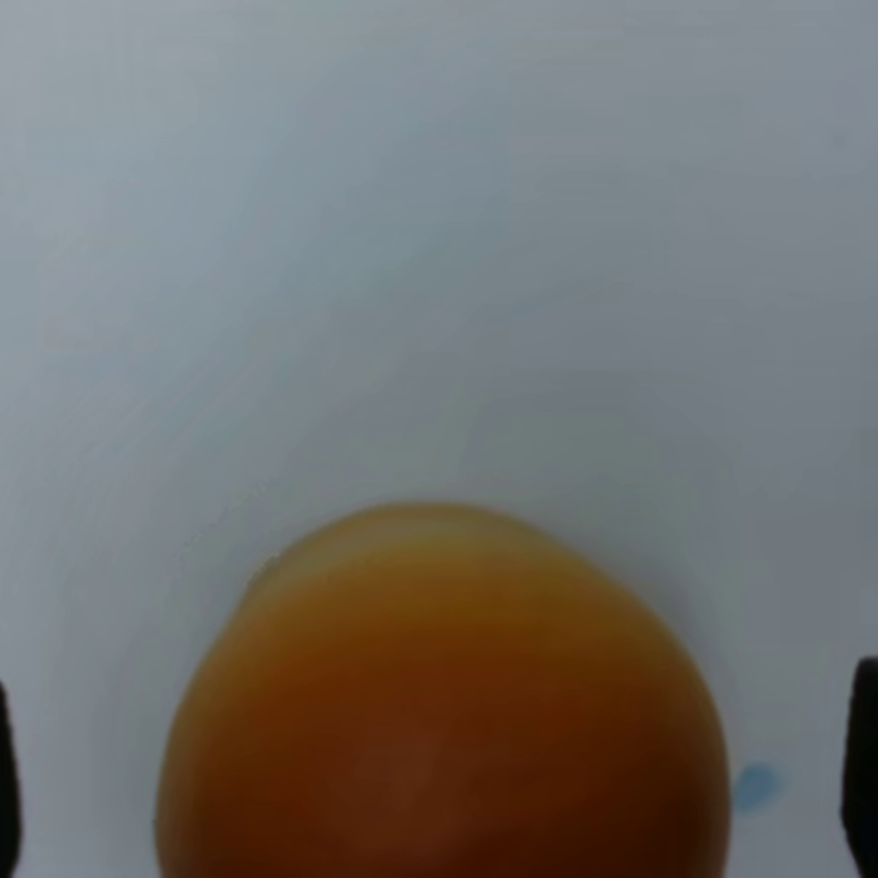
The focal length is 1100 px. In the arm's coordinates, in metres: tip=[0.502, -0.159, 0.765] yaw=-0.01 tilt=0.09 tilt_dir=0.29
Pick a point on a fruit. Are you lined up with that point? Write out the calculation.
Fruit: pixel (438, 703)
Spot straight below the gripper: (430, 729)
Error right in the picture ≈ 0.000 m
Error up in the picture ≈ 0.004 m
Picture right, in the arm's axes = (cos(yaw), sin(yaw)) = (cos(-0.01), sin(-0.01)) = (1.000, -0.010)
Picture up, in the arm's axes = (-sin(yaw), cos(yaw)) = (0.010, 1.000)
Move = error right × picture right + error up × picture up = 0.000 × (1.000, -0.010) + 0.004 × (0.010, 1.000) = (0.000, 0.004) m
Goal = tip + move = (0.502, -0.159) + (0.000, 0.004) = (0.502, -0.155) m
Distance to move = √(0.000² + 0.004²) = 0.004 m
Lined up (within 0.02 m)? 0.004 < 0.02, so yes
